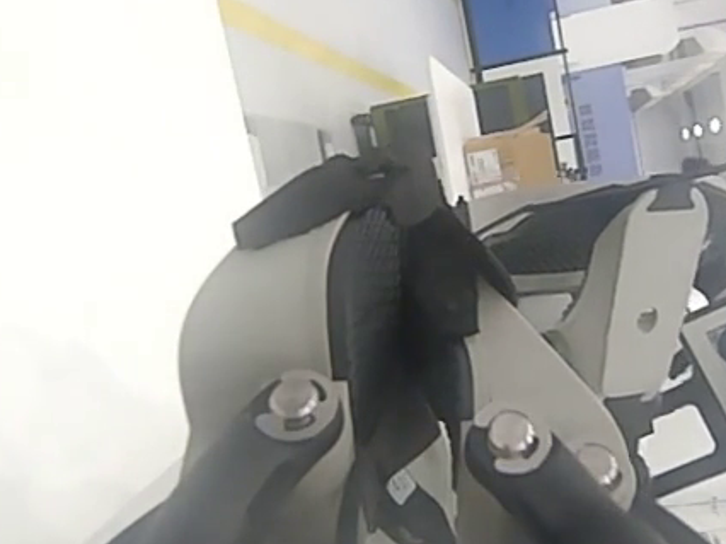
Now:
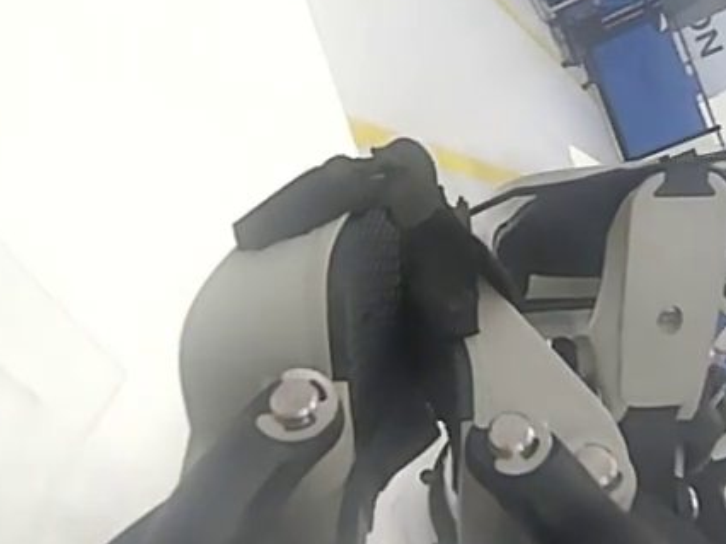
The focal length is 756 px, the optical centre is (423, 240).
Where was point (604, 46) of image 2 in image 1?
out of view
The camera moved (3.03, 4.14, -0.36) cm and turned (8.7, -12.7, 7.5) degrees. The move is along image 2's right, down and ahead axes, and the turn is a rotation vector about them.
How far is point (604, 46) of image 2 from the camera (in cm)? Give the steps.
Same point in image 1: out of view, so can't triangulate
Estimated depth ≈ 590.0 cm
